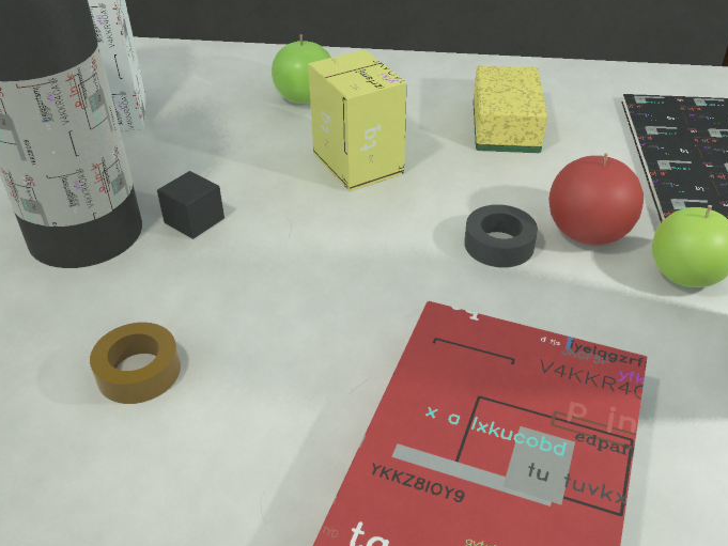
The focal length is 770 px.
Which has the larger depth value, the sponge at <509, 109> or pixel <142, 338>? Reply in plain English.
The sponge at <509, 109>, by depth.

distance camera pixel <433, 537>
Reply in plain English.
The depth is 38.9 centimeters.

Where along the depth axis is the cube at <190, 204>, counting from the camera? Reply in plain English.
I'd estimate 59.5 centimeters.

